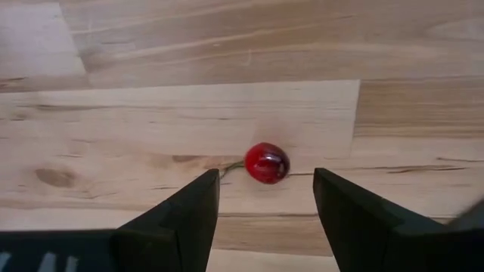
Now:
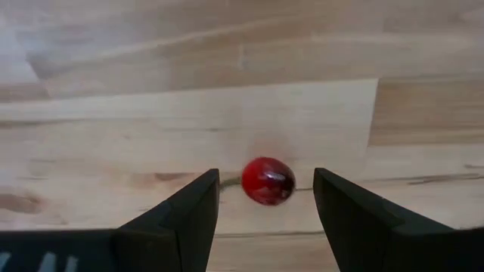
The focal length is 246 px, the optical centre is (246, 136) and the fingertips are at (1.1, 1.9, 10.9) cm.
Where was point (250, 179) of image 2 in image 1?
[252, 160]
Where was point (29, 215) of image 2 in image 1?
[63, 189]
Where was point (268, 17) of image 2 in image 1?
[272, 27]
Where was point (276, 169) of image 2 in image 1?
[274, 152]
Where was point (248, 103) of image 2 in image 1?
[253, 96]
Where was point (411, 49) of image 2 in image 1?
[388, 56]
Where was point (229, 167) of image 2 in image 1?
[235, 151]
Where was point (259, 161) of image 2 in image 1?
[260, 145]
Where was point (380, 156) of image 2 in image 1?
[363, 146]
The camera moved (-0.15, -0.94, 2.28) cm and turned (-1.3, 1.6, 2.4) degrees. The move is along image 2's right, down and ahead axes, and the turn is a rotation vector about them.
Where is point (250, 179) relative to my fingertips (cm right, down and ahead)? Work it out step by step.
Same point in image 1: (252, 160)
Lens distortion: small
Corrected for the turn = (252, 160) rotated by (1.3, -1.6, -2.4) degrees = (246, 154)
Parallax in y = 154 - 179 = -25 px
Pixels from centre = 154 - 136 = 18 px
Depth = (focal length · move down - pixels from centre · move ahead) / parallax = (246 · (-0.94) - 18 · 2.28) / (-25) = (-231.24 - 41.04) / (-25) = -272.28 / (-25) = 10.9 cm
Right of the camera = (x - centre x) · depth / focal length = (250 - 246) · 10.9 / 246 = 0.2 cm
Down from the camera = (y - centre y) · depth / focal length = (179 - 136) · 10.9 / 246 = 1.9 cm
Offset = (right, down, depth) - fingertips = (0.2, 1.9, 10.9) - (1.1, 1.9, 10.9) = (-0.9, 0.0, 0.0) cm
Is that point where the fingertips would close? yes
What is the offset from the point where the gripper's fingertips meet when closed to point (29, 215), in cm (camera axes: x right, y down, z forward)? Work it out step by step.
Same point in image 1: (63, 189)
Lens distortion: small
Corrected for the turn = (63, 189) rotated by (1.3, -1.6, -2.4) degrees = (55, 192)
Parallax in x = 55 - 29 = 26 px
Pixels from centre = 55 - 246 = -191 px
Depth = (focal length · move right - pixels from centre · move ahead) / parallax = (246 · (-0.15) - (-191) · 2.28) / 26 = (-36.9 - (-435.48)) / 26 = 398.58 / 26 = 15.3 cm
Right of the camera ≈ -13.7 cm
Down from the camera ≈ 5.0 cm
Offset = (right, down, depth) - fingertips = (-13.7, 5.0, 15.3) - (1.1, 1.9, 10.9) = (-14.8, 3.1, 4.4) cm
Is that point where the fingertips would close? no
